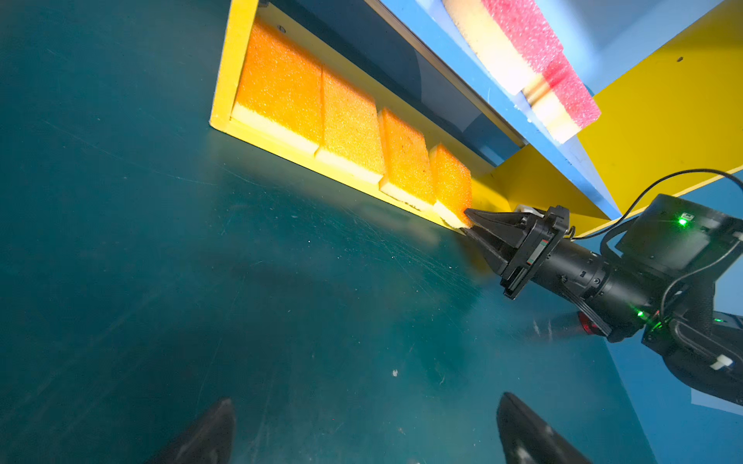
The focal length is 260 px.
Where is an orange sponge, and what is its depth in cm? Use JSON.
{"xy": [452, 179], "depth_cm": 33.7}
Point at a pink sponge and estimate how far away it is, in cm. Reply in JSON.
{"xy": [507, 31], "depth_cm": 17.4}
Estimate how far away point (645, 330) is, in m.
0.234
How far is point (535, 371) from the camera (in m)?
0.341
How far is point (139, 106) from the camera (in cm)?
17.6
